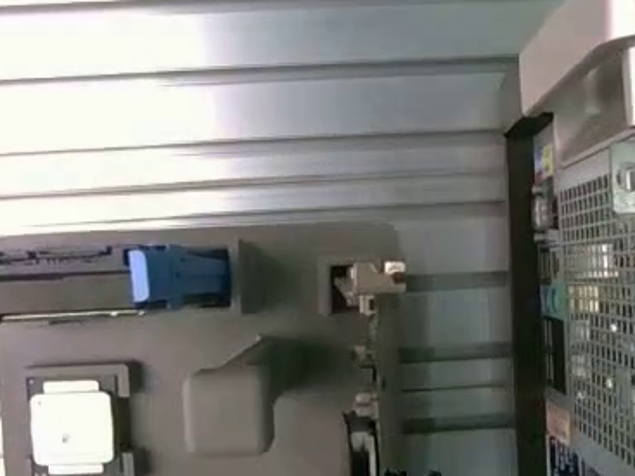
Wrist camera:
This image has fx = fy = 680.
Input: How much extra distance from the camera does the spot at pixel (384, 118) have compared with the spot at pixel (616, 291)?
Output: About 13.2 cm
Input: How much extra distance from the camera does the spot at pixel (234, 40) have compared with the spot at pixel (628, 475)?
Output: About 15.0 cm
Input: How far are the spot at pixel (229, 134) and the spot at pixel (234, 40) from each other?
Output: About 5.1 cm
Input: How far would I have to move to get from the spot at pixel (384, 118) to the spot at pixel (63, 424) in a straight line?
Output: About 23.8 cm
